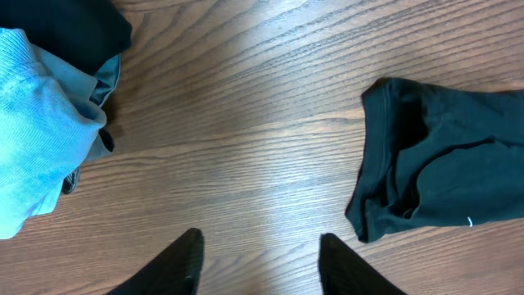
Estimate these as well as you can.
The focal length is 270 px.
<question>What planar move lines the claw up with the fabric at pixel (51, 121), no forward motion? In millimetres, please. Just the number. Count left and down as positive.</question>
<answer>(96, -30)</answer>
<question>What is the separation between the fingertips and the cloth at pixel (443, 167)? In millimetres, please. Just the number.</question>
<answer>271</answer>
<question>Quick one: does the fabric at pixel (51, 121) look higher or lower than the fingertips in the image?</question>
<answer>higher</answer>
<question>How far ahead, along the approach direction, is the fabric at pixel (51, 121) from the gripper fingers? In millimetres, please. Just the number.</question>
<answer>43</answer>
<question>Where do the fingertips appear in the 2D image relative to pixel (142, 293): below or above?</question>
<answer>above</answer>
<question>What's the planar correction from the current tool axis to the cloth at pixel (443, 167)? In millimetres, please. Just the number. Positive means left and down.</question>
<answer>(-194, 71)</answer>
